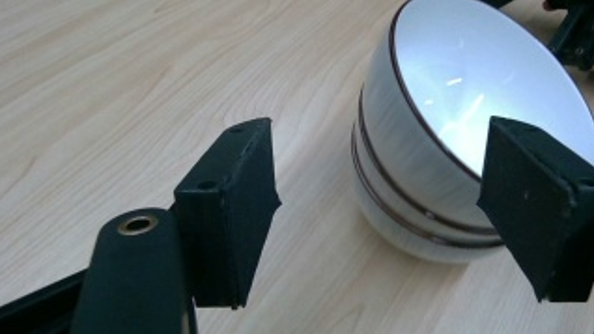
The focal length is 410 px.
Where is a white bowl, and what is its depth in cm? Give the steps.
Position in the image: (490, 83)
Edges: (359, 195), (546, 50)
Span in the image = √((546 - 359)² + (195 - 50)²) = 237 px
True span ≈ 13.0 cm
Distance from the camera = focal length × true span / span in the image = 410 × 13.0 / 237 = 22.5 cm
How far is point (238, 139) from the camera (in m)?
0.098
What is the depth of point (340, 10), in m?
0.392
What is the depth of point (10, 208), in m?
0.246
